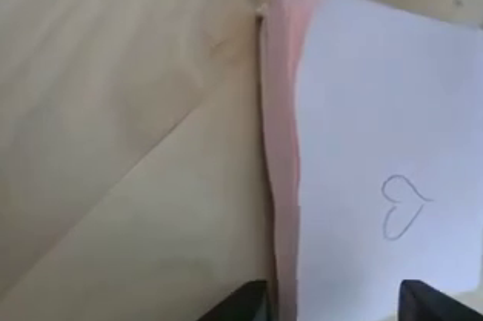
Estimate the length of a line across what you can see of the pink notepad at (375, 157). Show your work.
True span ≈ 7.5 cm
Edge pixels: (374, 4), (377, 320)
Span in the image = √((377 − 374)² + (320 − 4)²) = 316 px
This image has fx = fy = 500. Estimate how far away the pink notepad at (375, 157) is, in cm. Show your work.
Distance from the camera = focal length × true span / span in the image = 500 × 7.5 / 316 = 11.9 cm
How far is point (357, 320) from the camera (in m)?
0.118
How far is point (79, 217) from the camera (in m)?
0.082
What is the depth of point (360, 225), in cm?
11.4
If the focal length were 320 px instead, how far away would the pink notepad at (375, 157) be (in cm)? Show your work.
Distance from the camera = focal length × true span / span in the image = 320 × 7.5 / 316 = 7.6 cm
